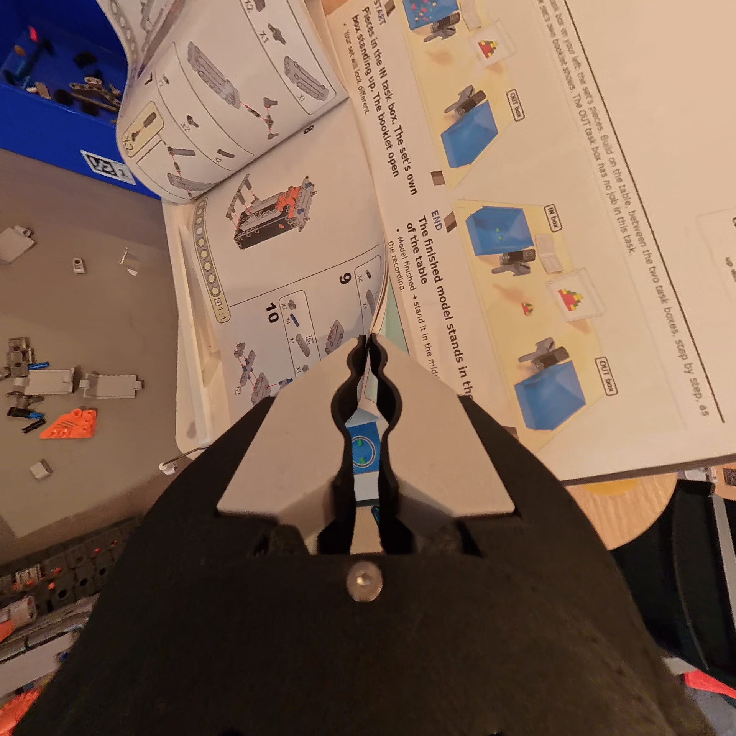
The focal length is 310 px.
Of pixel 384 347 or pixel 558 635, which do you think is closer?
pixel 558 635

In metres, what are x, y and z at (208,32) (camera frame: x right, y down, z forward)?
(-0.079, -0.167, 0.154)

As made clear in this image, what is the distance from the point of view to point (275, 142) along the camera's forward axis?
0.19 m

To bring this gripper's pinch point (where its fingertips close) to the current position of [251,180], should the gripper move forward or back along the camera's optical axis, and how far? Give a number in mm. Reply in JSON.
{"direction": "forward", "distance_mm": 43}

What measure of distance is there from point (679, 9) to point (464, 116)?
0.318 feet

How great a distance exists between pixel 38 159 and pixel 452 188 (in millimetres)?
459

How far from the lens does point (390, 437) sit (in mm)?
80

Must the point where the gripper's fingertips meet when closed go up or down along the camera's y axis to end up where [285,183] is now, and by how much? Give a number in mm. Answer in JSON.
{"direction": "up", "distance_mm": 97}

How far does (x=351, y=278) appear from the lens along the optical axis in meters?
0.17

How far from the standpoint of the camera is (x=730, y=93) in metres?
0.14

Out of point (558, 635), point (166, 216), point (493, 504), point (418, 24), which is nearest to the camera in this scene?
point (558, 635)

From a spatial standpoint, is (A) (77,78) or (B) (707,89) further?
(A) (77,78)

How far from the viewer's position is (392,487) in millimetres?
71

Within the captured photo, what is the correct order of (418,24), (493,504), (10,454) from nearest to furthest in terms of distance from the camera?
(493,504)
(418,24)
(10,454)

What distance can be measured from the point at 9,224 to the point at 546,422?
51.0 cm

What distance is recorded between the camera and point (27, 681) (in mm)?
178

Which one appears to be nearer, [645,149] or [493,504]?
[493,504]

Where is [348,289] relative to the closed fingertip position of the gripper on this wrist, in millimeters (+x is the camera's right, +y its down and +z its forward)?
(-11, -29, 19)

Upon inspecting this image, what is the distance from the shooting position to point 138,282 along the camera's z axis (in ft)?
1.15

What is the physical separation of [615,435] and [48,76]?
63.6 centimetres

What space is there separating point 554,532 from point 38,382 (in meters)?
0.42

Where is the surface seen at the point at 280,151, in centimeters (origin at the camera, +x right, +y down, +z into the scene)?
(-5.4, -13.3, 19.0)

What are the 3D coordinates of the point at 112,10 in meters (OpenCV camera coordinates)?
(-0.150, -0.210, 0.182)

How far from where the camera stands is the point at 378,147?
0.17m

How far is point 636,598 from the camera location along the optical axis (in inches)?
36.29

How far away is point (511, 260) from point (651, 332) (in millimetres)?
63

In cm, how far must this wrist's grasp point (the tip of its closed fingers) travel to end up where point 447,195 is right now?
8.2
